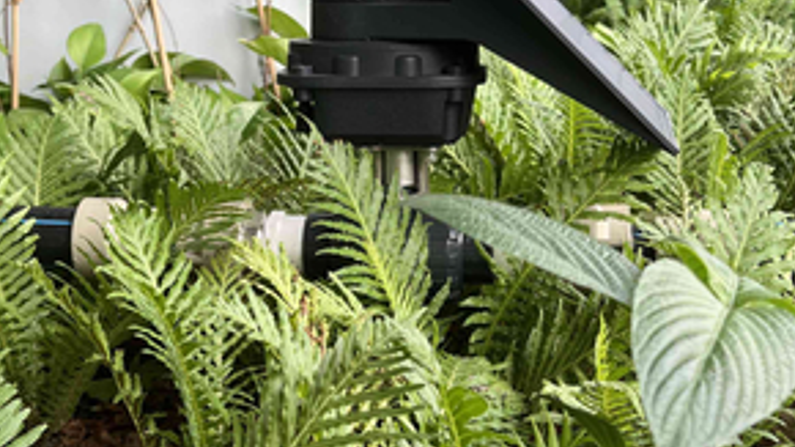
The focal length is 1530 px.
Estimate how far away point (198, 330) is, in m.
0.828
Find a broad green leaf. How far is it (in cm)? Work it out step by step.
Position in the image: (535, 242)
Edges: (412, 196), (637, 281)
Apparent size = sqrt((637 - 412)^2 + (281 - 196)^2) = 241 px
Real size ≈ 10.2 cm
Distance = focal length * real size / apparent size = 1530 * 10.2 / 241 = 64.8 cm
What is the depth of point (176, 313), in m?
0.809
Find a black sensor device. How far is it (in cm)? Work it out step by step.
Position in the image: (439, 39)
Edges: (294, 42), (664, 111)
Apparent size = sqrt((664 - 294)^2 + (111 - 42)^2) = 376 px
Real size ≈ 21.1 cm
Distance = focal length * real size / apparent size = 1530 * 21.1 / 376 = 85.9 cm
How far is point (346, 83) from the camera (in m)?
0.859
